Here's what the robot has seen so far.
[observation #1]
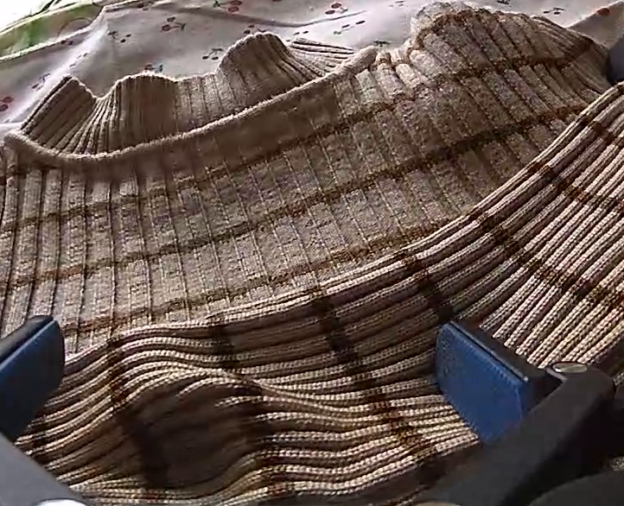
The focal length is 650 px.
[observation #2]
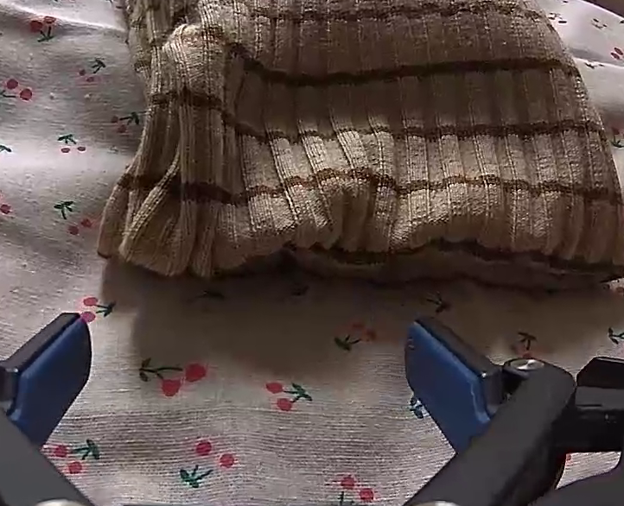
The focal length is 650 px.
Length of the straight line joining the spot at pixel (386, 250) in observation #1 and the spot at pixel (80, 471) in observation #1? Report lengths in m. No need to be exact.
0.10 metres
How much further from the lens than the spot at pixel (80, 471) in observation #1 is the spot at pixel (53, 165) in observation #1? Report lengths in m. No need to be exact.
0.09 metres
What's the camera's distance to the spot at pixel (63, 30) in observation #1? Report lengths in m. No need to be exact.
0.39 metres
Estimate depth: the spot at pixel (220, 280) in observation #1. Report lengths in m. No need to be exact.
0.19 metres
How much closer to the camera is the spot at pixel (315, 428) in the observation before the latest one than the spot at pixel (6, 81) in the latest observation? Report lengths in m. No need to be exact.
0.10 metres
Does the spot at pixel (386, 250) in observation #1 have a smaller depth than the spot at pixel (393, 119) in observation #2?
yes
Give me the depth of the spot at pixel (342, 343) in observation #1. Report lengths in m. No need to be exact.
0.17 metres
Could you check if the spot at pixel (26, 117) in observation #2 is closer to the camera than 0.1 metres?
no
